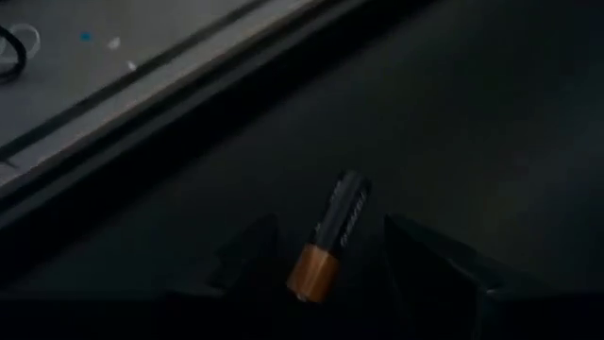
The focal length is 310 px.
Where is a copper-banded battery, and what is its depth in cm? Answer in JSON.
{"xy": [317, 264], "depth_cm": 10.7}
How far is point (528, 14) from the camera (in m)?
0.161
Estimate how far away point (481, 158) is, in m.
0.132
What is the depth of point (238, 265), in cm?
6.8
